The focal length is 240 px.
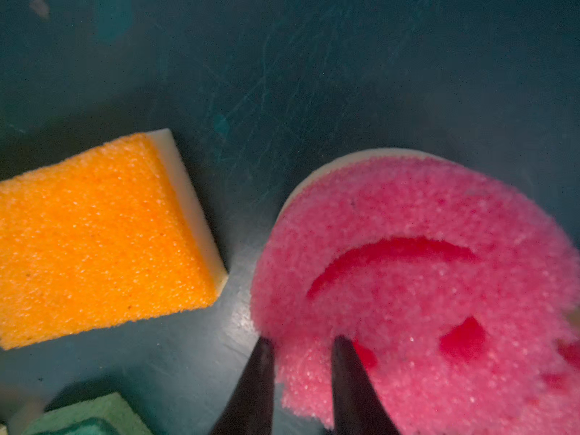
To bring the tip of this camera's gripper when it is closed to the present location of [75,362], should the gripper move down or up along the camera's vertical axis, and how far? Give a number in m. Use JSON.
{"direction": "down", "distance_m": 0.039}

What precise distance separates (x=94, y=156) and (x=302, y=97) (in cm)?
7.8

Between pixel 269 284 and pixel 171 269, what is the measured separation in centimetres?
4.4

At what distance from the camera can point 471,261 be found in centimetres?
7.6

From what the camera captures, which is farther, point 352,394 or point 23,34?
point 23,34

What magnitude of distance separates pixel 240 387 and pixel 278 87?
0.305 ft

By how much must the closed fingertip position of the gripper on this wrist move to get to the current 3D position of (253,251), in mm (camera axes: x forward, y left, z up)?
(21, 19, 28)

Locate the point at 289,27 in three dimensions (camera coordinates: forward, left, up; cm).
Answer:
(8.4, 0.0, 6.5)

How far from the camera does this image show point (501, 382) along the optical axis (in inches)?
3.47

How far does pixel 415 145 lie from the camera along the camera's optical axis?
0.310ft

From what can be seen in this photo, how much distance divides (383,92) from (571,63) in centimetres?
6.5

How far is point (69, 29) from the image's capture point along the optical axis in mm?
92

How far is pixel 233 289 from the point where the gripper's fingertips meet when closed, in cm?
4.4

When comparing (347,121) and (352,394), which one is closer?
(352,394)

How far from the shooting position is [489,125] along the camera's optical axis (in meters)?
0.09

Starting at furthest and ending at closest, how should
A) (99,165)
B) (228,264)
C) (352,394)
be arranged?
(228,264)
(99,165)
(352,394)

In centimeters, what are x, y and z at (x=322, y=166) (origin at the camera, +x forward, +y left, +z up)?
(10.1, -1.4, 2.1)

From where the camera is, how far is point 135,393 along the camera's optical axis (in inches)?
6.46

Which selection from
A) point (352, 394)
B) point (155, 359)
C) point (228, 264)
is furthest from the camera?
point (155, 359)

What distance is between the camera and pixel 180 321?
0.14 metres

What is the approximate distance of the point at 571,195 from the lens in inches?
3.74

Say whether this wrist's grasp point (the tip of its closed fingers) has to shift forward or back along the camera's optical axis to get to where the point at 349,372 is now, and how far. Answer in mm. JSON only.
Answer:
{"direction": "back", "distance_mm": 26}

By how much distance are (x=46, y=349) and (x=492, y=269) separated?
0.763 ft

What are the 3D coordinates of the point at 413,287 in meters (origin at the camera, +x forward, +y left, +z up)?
(0.081, -0.041, -0.021)

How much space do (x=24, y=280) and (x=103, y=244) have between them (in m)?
0.04

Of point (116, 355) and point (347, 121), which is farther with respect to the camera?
point (116, 355)

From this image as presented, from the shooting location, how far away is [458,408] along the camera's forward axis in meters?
0.09
